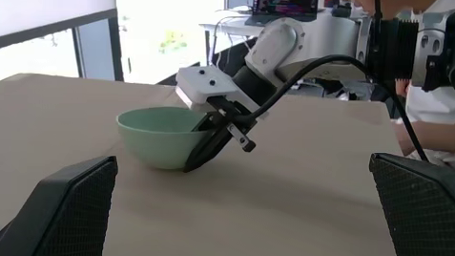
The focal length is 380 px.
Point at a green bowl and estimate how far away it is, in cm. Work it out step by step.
Pixel: (155, 137)
Edges: (122, 138), (201, 138)
Span in pixels = 201 − 122 = 79 px
True span ≈ 9.4 cm
Depth = focal length × true span ÷ span in pixels = 380 × 9.4 ÷ 79 = 45.2 cm
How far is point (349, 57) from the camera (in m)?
0.340
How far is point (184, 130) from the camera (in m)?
0.515
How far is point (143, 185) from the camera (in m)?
0.440
